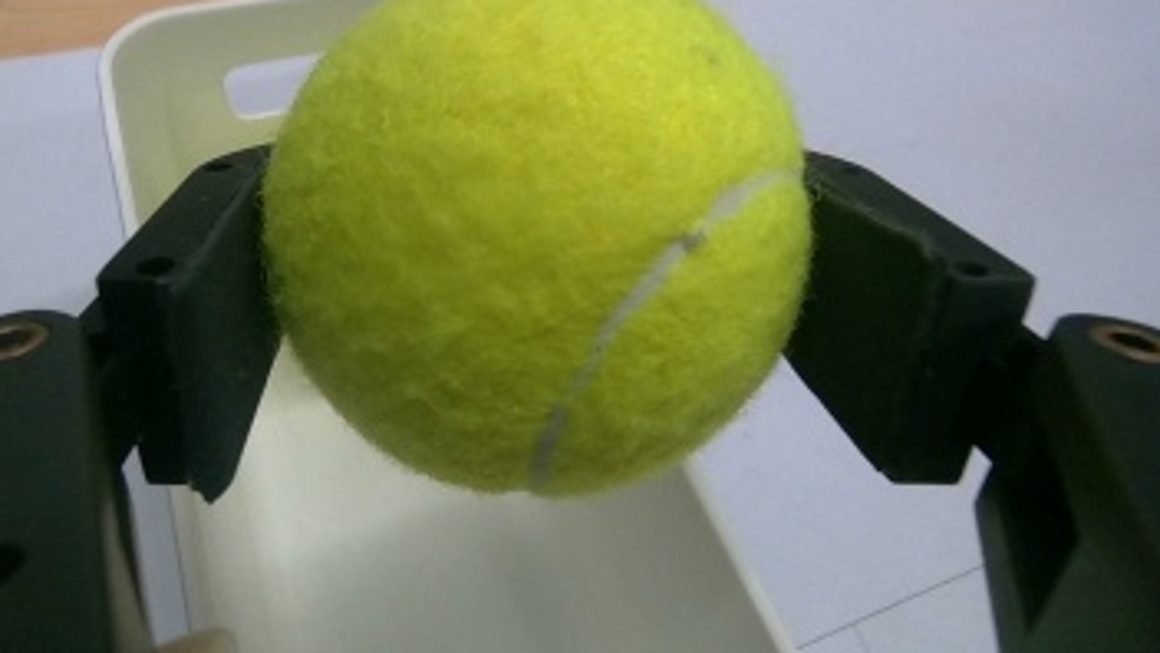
Against the yellow-green tennis ball, in depth from the camera, the white rectangular bin located at <176, 74> is farther.
Compared with the white rectangular bin located at <176, 74>, the yellow-green tennis ball sits to the right in the photo.
the on-screen vertical direction for getting the yellow-green tennis ball to the white rectangular bin located at <176, 74> is up
